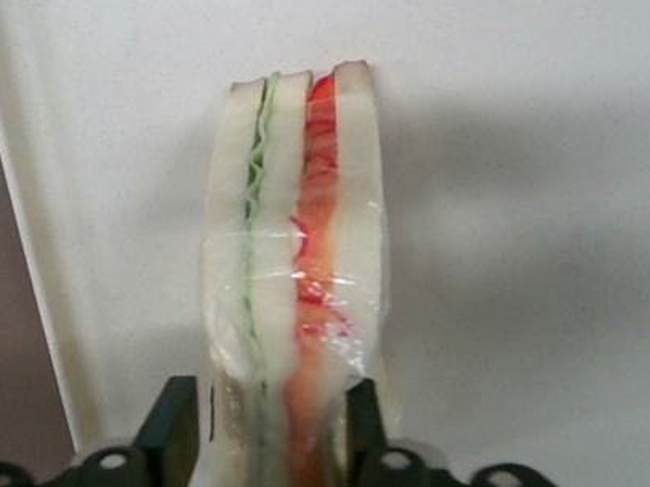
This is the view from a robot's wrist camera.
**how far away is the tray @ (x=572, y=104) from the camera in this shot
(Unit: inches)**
8.0

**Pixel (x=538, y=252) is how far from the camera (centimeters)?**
22.0

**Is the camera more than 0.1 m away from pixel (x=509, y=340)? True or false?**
True

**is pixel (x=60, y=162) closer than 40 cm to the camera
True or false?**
True

